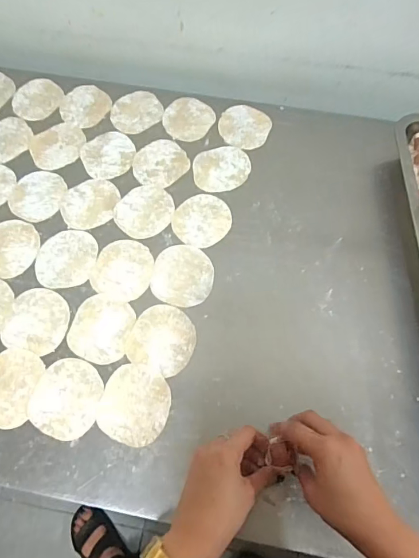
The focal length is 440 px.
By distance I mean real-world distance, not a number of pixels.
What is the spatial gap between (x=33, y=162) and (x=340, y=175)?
0.438 m

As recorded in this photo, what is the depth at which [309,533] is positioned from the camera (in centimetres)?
43.2

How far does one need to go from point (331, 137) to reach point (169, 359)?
15.80 inches

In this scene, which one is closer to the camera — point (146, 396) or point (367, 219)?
point (146, 396)

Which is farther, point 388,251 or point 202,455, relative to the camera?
point 388,251

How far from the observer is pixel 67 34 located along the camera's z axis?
0.709 m

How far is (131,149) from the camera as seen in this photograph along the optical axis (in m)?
0.657

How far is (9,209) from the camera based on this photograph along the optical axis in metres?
0.608

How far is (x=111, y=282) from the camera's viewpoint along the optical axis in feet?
1.836

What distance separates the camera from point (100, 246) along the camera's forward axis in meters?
0.583

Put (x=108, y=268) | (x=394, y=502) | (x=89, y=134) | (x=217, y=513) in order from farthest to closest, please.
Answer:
(x=89, y=134), (x=108, y=268), (x=394, y=502), (x=217, y=513)

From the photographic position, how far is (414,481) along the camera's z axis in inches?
17.89

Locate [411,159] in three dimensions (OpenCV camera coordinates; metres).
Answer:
(0.268, -0.158, 0.596)

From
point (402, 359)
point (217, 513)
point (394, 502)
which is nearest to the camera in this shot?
point (217, 513)

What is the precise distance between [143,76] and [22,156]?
24.6cm

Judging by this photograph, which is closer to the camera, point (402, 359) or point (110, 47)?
point (402, 359)

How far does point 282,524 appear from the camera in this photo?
43.5 centimetres

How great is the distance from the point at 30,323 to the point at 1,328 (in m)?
0.034

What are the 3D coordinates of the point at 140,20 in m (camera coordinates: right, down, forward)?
(-0.103, -0.386, 0.673)

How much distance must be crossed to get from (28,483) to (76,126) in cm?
49.7

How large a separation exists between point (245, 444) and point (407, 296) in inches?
11.41

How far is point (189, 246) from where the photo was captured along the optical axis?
581 millimetres

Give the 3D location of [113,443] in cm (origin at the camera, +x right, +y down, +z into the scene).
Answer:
(-10.2, 17.7, 47.0)
